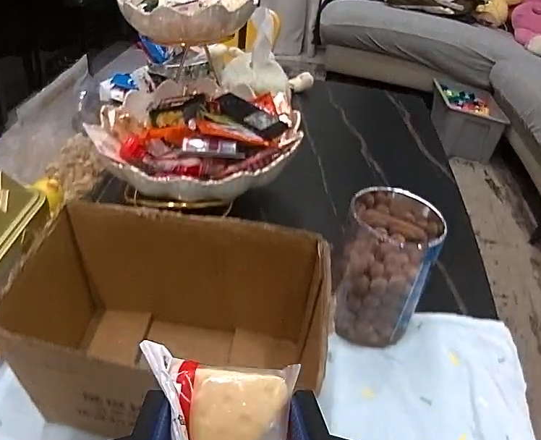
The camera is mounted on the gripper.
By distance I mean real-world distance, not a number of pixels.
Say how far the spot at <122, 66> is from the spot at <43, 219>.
approx. 200.7 cm
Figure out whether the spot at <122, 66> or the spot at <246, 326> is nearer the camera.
the spot at <246, 326>
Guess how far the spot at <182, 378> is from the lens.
approx. 10.9 cm
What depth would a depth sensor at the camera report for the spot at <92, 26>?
approx. 187.7 cm
